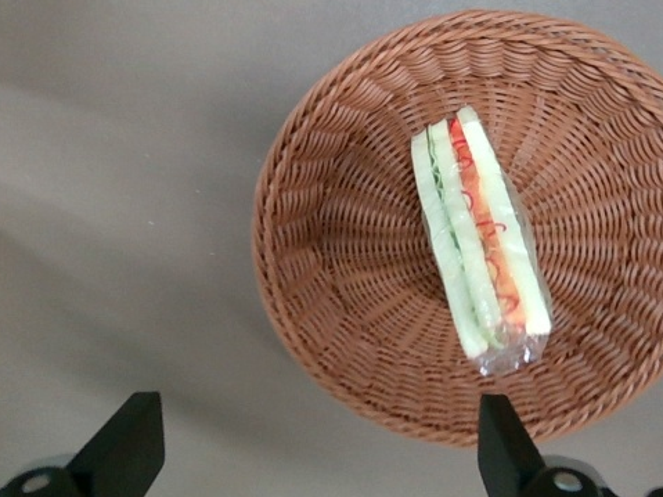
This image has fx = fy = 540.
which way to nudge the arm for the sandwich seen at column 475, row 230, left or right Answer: Right
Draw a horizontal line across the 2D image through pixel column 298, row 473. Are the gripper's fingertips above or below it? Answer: Above
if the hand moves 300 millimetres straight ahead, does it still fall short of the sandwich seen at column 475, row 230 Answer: No
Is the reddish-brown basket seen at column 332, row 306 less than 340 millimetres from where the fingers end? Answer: Yes
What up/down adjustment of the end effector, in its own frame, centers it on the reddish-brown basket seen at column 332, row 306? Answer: Down 47 millimetres
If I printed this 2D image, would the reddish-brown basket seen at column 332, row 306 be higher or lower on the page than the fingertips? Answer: Higher
